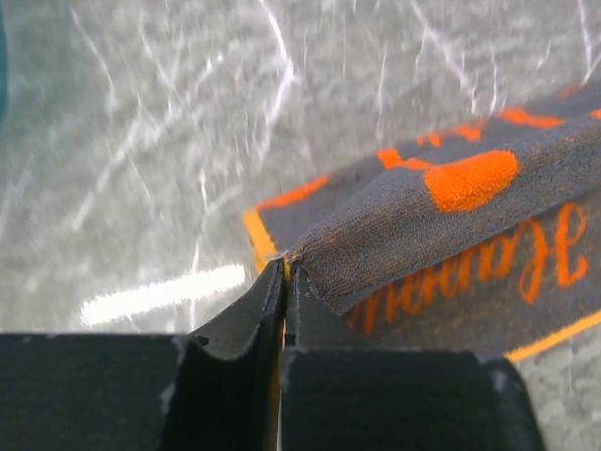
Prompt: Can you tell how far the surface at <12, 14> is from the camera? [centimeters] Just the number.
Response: 27.3

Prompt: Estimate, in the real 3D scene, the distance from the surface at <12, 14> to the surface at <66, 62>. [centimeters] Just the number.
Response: 5.3

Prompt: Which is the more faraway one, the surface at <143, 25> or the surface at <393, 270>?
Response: surface at <143, 25>

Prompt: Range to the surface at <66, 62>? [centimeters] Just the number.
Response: 26.9

